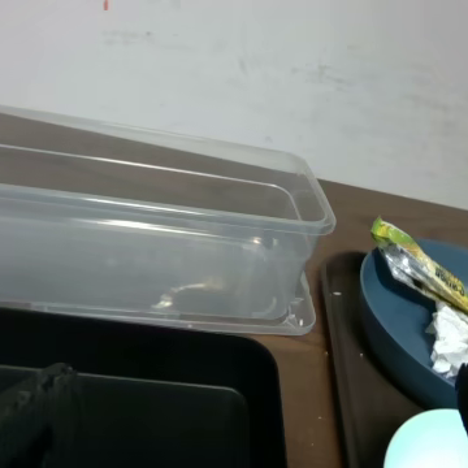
Suppose the left side of the image were blacked out. Would the part of the brown tray at <375, 407> be hidden?
No

Which thirds line would the brown tray at <375, 407> have to cross the centre of the frame to reach: left or right?
Left

